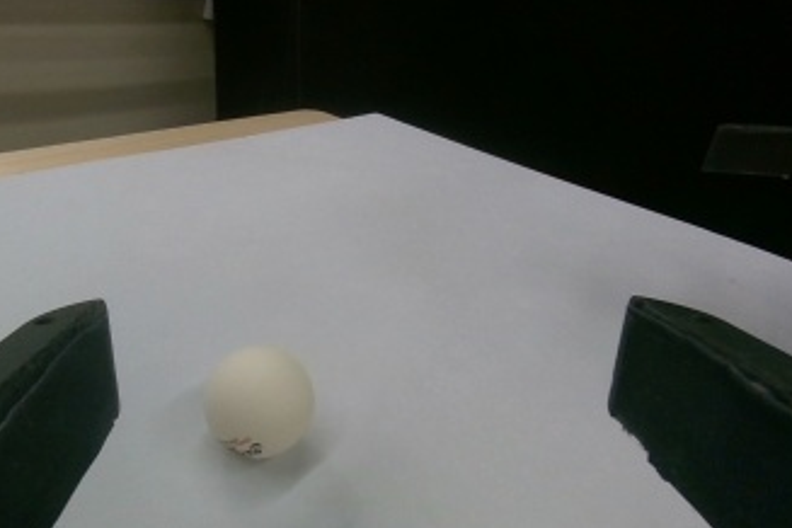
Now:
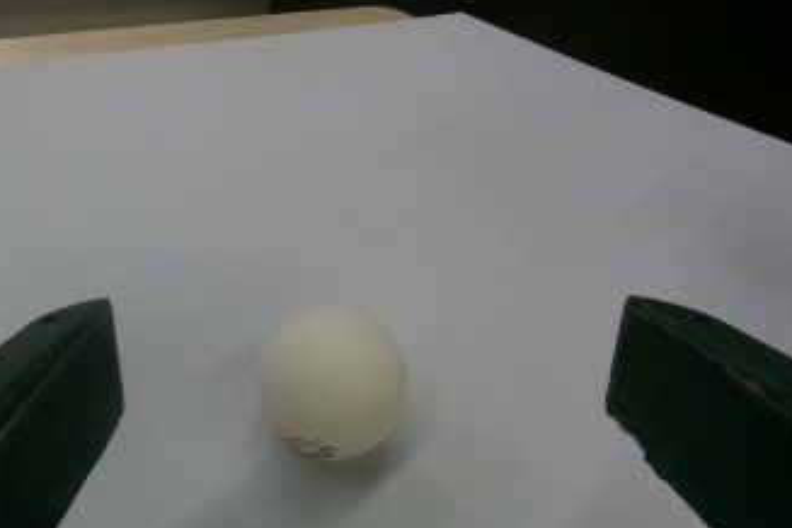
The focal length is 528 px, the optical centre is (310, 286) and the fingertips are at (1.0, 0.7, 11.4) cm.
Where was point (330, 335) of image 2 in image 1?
[254, 365]
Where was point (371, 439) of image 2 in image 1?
[290, 440]
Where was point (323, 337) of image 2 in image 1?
[249, 366]
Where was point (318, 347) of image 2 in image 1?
[245, 373]
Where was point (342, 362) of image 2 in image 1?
[263, 382]
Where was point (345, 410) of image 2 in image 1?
[266, 415]
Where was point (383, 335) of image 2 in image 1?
[298, 366]
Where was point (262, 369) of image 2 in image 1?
[206, 397]
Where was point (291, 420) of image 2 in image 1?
[229, 428]
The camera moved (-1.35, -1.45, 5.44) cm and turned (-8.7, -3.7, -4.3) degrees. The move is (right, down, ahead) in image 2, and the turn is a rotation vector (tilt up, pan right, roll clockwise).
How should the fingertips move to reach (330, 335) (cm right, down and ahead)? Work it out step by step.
Same point in image 1: (254, 365)
Lens distortion: small
Without the rotation = (254, 365) rotated by (8.7, 3.7, 4.3) degrees = (286, 281)
Parallax in y = 281 − 335 = -54 px
Pixels from centre = 281 − 286 = -5 px
Depth = (focal length × move down − pixels from centre × move ahead) ÷ parallax = (528 × (-1.45) − (-5) × 5.44) ÷ (-54) = (-765.6 − (-27.2)) ÷ (-54) = -738.4 ÷ (-54) = 13.7 cm
Right of the camera = (x − centre x) × depth ÷ focal length = (330 − 310) × 13.7 ÷ 528 = 0.5 cm
Down from the camera = (y − centre y) × depth ÷ focal length = (335 − 286) × 13.7 ÷ 528 = 1.3 cm
From the fingertips = (right, down, depth) − fingertips = (0.5, 1.3, 13.7) − (1.0, 0.7, 11.4) = (-0.5, 0.6, 2.3) cm
Between the fingers? no
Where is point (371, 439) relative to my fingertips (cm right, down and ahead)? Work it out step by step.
Same point in image 1: (290, 440)
Lens distortion: small
Without the rotation = (290, 440) rotated by (8.7, 3.7, 4.3) degrees = (316, 355)
Parallax in y = 355 − 439 = -84 px
Pixels from centre = 355 − 286 = 69 px
Depth = (focal length × move down − pixels from centre × move ahead) ÷ parallax = (528 × (-1.45) − 69 × 5.44) ÷ (-84) = (-765.6 − 375.36) ÷ (-84) = -1140.96 ÷ (-84) = 13.6 cm
Right of the camera = (x − centre x) × depth ÷ focal length = (371 − 310) × 13.6 ÷ 528 = 1.6 cm
Down from the camera = (y − centre y) × depth ÷ focal length = (439 − 286) × 13.6 ÷ 528 = 3.9 cm
From the fingertips = (right, down, depth) − fingertips = (1.6, 3.9, 13.6) − (1.0, 0.7, 11.4) = (0.6, 3.2, 2.2) cm
Between the fingers? no
